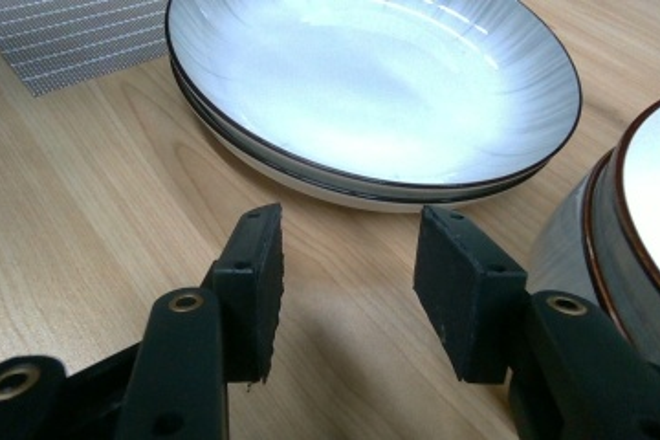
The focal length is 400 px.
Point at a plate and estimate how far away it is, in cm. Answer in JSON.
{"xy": [362, 83], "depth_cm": 20.4}
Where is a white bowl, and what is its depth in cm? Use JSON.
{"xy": [657, 184], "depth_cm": 8.7}
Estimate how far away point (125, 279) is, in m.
0.14
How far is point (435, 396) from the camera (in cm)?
12.7
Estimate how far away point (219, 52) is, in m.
0.18
